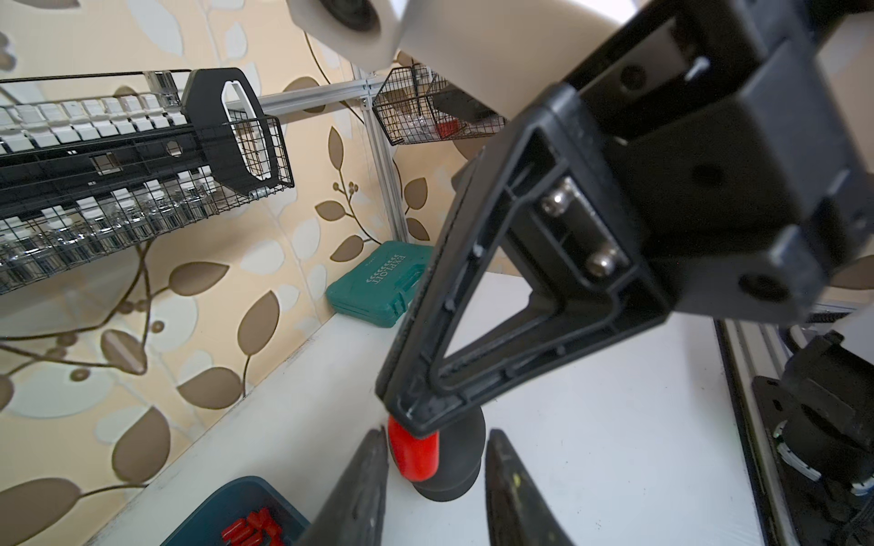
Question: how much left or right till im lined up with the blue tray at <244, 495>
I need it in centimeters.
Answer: Left 23.1 centimetres.

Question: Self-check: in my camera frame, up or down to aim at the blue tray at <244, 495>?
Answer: Down.

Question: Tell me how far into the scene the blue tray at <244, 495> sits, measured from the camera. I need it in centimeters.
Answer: 36.4 centimetres.

